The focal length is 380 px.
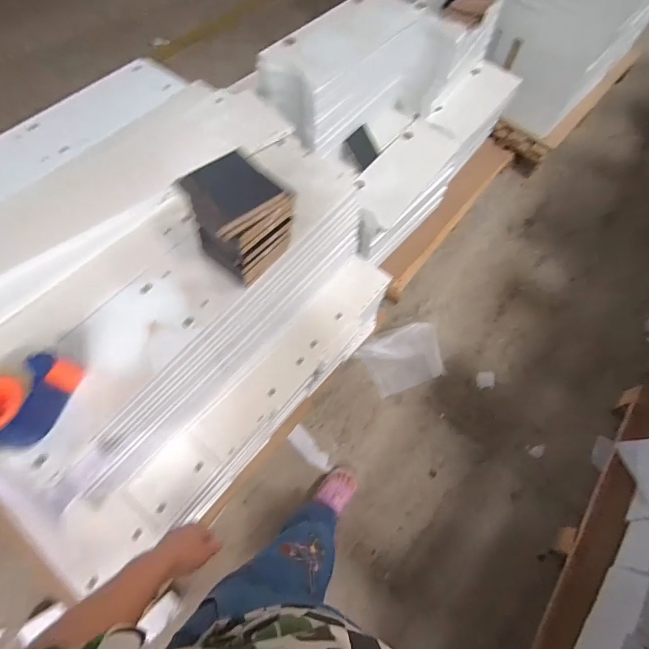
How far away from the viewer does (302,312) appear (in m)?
0.98

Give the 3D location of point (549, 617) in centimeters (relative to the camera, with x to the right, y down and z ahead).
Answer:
(61.4, 80.0, 104.8)

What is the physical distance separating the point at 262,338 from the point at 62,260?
41.9 cm

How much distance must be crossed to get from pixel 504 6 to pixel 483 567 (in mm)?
2112

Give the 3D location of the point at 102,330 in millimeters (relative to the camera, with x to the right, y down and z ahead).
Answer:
(-368, 10, 638)

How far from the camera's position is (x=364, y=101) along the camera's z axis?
1227mm

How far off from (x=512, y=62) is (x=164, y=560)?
217.9cm

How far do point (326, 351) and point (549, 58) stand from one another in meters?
1.65

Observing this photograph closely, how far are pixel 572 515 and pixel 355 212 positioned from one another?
112.7 centimetres

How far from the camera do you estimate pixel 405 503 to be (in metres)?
1.21

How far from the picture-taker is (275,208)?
1.892ft

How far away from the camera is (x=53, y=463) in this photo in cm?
56.0

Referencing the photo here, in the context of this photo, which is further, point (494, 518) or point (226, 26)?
point (226, 26)

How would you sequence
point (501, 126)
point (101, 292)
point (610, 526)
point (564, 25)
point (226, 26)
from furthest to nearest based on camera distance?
point (226, 26)
point (501, 126)
point (564, 25)
point (610, 526)
point (101, 292)

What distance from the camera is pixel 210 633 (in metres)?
0.38

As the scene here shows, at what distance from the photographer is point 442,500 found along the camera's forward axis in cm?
122.3

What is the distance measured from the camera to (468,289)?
5.297 feet

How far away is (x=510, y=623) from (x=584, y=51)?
80.70 inches

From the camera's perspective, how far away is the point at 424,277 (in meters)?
1.64

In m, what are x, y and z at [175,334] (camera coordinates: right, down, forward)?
(-0.257, 0.016, 0.660)

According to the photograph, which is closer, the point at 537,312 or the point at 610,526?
the point at 610,526

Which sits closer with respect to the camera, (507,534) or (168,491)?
(168,491)

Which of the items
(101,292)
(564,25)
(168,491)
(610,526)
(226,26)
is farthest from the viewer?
(226,26)
